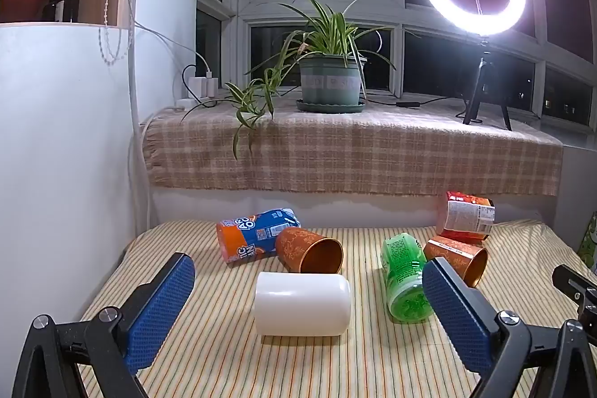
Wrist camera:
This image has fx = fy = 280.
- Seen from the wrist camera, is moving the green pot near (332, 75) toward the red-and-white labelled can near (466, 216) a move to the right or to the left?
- right
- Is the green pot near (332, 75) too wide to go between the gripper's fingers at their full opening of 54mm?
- yes
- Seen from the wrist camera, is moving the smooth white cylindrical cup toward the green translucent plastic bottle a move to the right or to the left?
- right
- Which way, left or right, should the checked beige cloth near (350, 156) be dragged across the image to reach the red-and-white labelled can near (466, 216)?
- right
